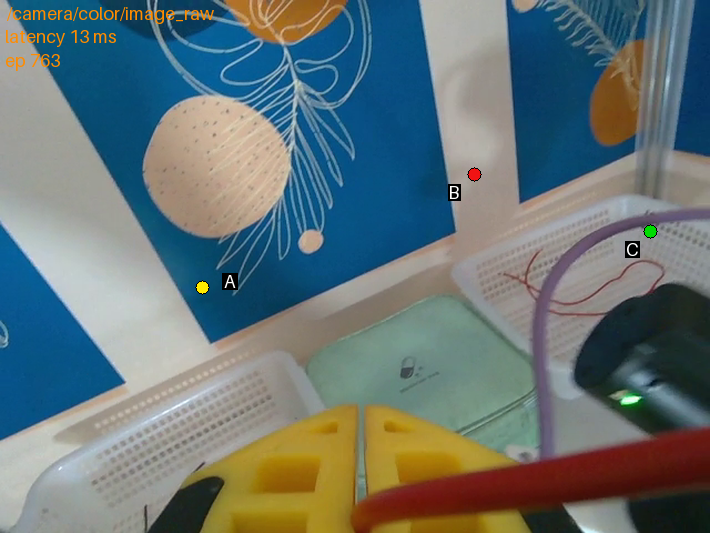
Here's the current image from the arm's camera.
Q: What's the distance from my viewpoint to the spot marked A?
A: 58.7 cm
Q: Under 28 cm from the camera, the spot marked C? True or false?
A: false
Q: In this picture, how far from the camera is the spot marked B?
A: 67.1 cm
